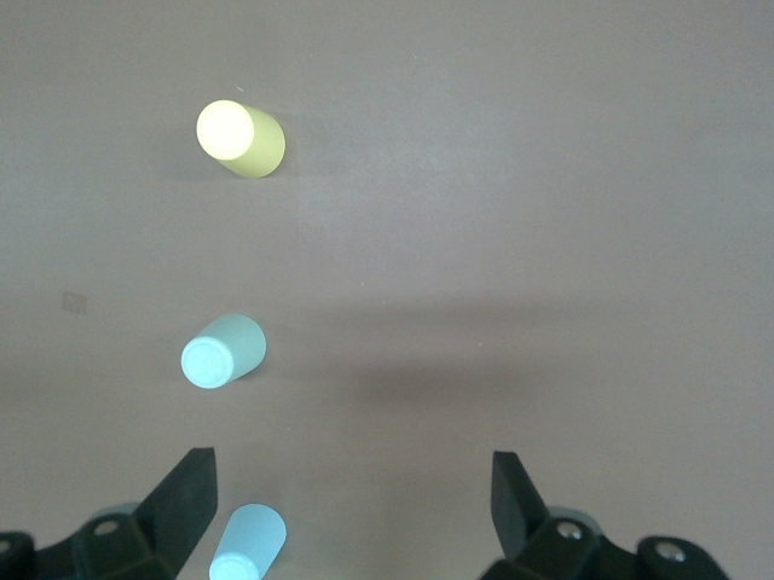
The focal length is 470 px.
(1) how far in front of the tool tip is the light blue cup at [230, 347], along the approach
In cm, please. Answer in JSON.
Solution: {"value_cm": 32.3}
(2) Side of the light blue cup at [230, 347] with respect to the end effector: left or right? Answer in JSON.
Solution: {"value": "left"}
